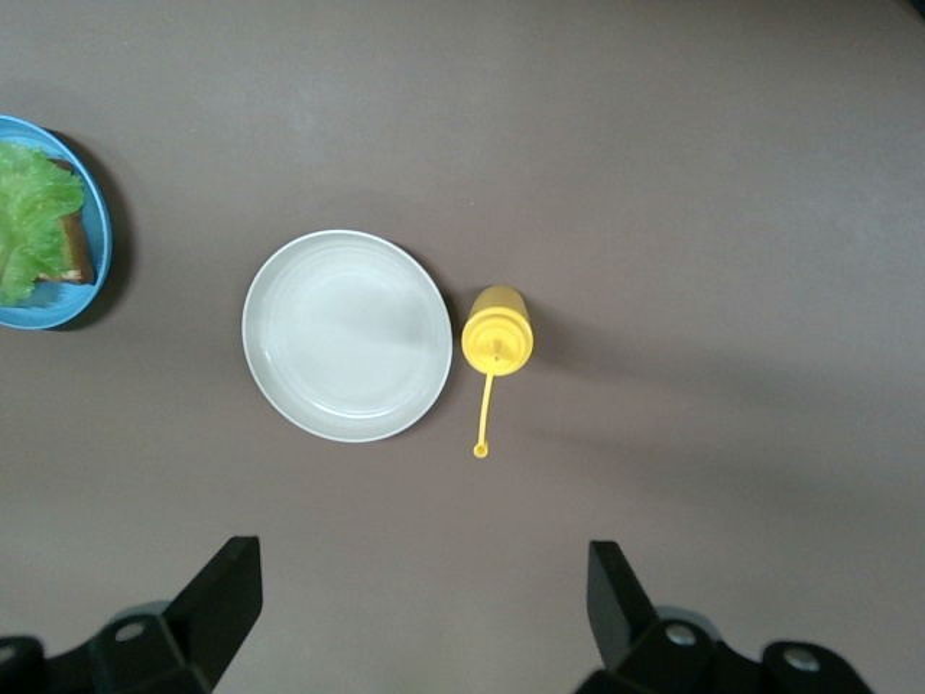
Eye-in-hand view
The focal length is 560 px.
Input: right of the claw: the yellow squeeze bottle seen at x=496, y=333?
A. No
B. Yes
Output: B.
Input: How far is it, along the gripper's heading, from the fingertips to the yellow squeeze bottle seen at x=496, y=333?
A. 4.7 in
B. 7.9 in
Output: B.
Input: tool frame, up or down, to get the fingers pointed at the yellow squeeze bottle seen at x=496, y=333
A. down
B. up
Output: B.
